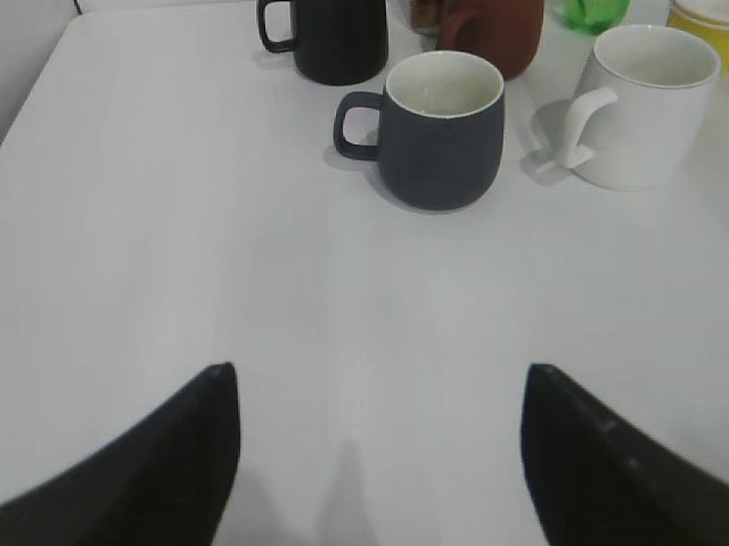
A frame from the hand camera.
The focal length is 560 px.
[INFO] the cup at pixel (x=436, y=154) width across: 122 millimetres
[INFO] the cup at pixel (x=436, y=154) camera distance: 357 millimetres
